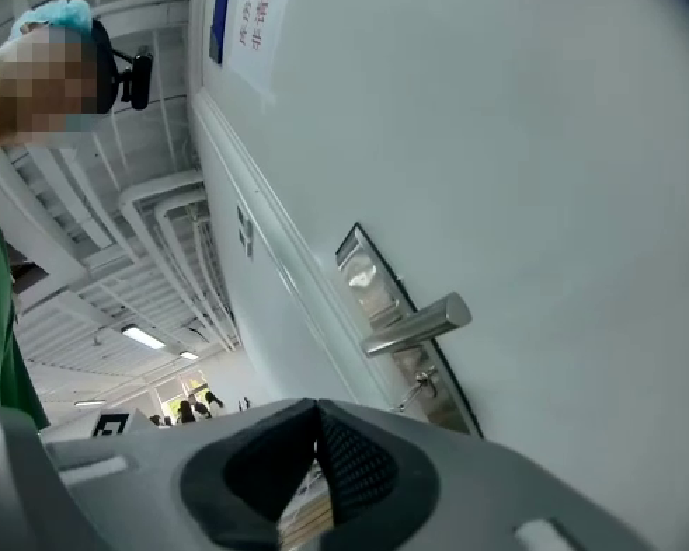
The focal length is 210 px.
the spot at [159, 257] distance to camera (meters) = 1.30
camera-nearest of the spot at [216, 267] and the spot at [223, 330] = spot at [216, 267]
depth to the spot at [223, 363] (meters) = 4.33
